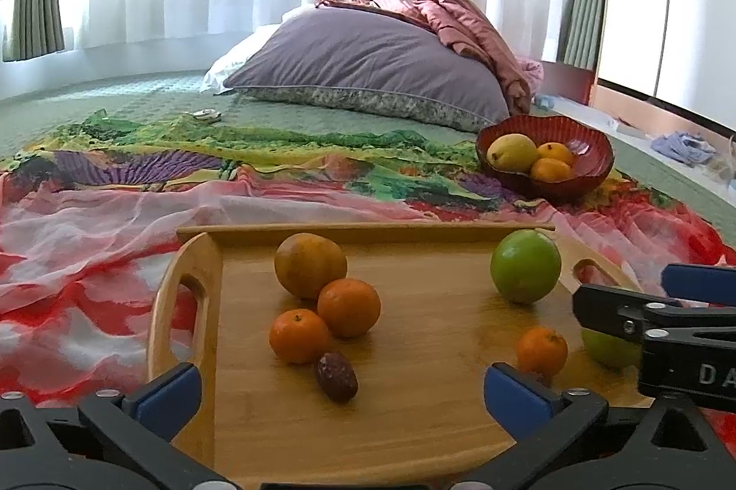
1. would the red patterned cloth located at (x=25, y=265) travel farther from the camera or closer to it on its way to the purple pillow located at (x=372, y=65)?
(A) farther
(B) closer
(A)
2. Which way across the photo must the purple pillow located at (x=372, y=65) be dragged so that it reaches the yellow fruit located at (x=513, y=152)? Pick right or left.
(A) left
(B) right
(B)
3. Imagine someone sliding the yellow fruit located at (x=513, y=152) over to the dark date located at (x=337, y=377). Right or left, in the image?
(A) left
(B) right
(A)
